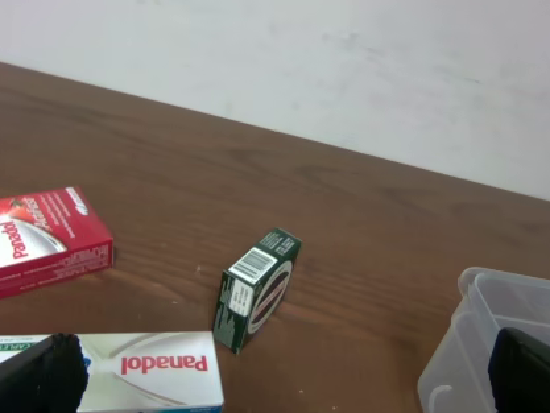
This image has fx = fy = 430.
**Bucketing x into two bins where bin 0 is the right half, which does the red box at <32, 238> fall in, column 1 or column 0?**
Column 1

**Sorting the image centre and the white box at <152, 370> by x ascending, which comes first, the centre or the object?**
The object

